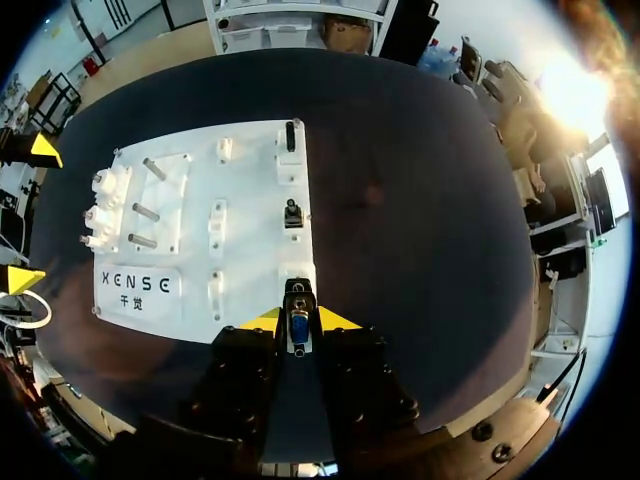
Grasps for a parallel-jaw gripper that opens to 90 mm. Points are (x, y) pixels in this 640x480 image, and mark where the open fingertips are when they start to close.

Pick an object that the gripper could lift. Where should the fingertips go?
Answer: [[211, 152], [239, 149]]

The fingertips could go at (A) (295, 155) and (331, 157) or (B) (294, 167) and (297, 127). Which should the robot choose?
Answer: B

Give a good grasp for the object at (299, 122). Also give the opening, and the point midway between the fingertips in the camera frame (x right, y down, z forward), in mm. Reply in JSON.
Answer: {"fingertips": [[272, 150], [308, 146]], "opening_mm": 37, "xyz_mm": [-18, -87, 201]}

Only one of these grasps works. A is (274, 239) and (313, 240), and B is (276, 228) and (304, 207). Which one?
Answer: B

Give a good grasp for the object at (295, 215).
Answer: [[274, 216], [314, 217]]

